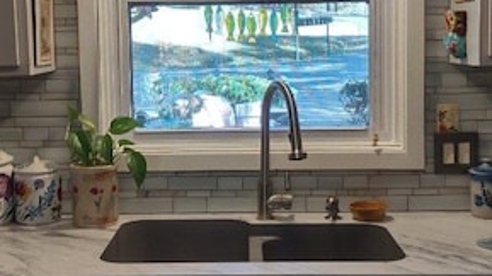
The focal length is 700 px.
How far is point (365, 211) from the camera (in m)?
2.064
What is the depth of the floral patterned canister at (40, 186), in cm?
209.0
